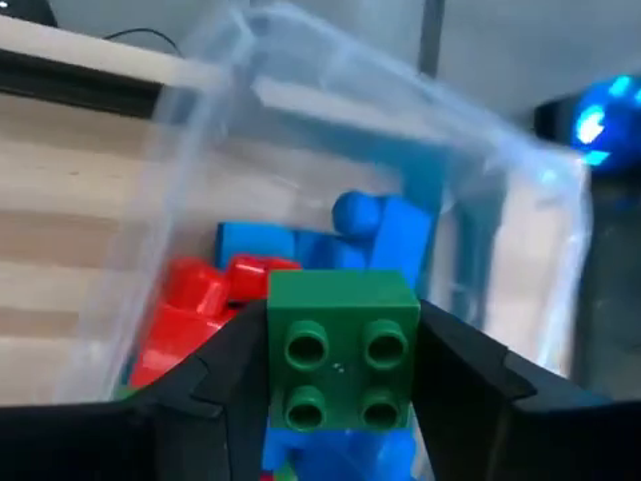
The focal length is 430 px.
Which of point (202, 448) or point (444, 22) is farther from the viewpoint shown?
point (444, 22)

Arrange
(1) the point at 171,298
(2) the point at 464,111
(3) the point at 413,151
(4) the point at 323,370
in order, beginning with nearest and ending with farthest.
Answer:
(4) the point at 323,370
(2) the point at 464,111
(1) the point at 171,298
(3) the point at 413,151

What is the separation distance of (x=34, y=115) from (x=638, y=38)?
2.13 m

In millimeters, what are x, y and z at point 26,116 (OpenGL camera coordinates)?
(-174, 73, -247)

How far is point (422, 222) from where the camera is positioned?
0.28 metres

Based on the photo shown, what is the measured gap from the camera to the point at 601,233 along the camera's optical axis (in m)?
1.53

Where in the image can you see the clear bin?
(306, 80)

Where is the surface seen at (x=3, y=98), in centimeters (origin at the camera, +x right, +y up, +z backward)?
(-18.5, 8.3, -24.2)

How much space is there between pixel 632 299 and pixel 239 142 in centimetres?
177.7

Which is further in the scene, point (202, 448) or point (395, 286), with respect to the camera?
point (395, 286)

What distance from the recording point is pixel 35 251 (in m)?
0.25

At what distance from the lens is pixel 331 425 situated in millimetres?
97

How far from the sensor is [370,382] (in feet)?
0.31

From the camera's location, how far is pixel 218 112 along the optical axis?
0.15m

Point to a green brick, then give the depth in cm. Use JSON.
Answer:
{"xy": [341, 350], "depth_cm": 9.2}

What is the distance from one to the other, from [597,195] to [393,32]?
0.88 metres

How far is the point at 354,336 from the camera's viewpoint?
92mm

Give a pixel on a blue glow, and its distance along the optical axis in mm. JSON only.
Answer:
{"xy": [613, 114], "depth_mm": 1332}

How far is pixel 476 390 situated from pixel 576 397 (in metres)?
0.01

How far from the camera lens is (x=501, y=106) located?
4.815ft
